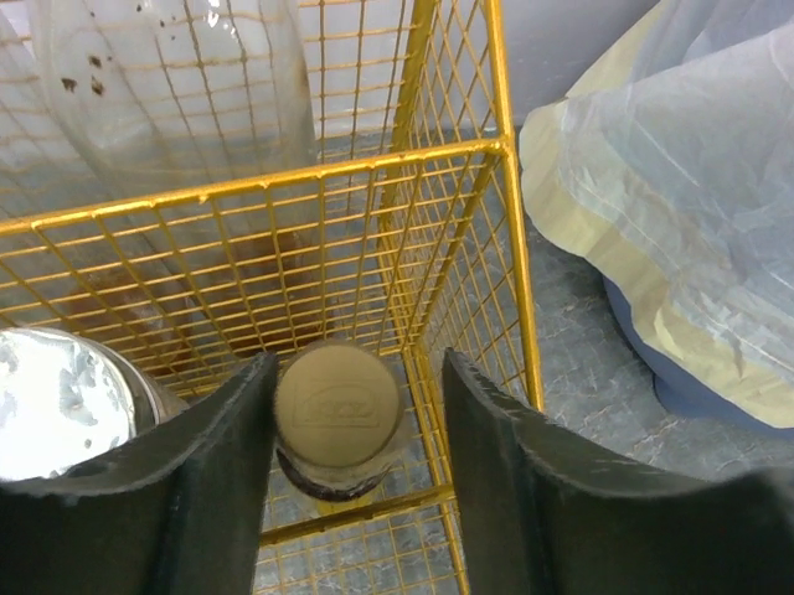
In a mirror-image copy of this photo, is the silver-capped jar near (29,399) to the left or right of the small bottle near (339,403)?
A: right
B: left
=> A
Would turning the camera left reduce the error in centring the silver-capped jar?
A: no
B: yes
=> B
